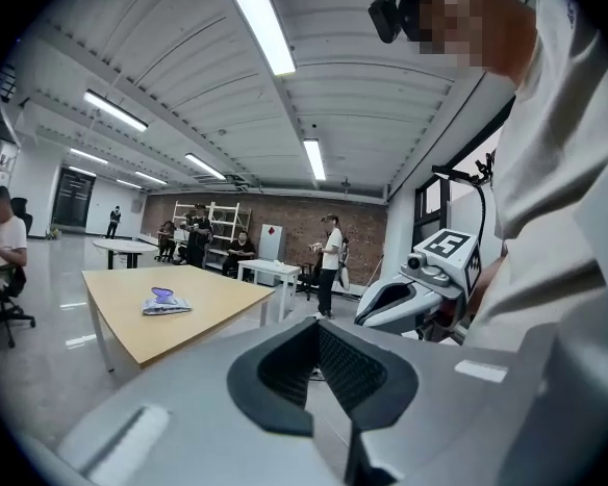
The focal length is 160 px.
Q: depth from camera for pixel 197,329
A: 53.2 centimetres.
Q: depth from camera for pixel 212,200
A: 546.9 centimetres.
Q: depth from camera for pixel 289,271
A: 228.6 centimetres.
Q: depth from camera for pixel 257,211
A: 496.6 centimetres.
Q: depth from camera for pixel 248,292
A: 109.1 centimetres.
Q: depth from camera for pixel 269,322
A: 222.6 centimetres.
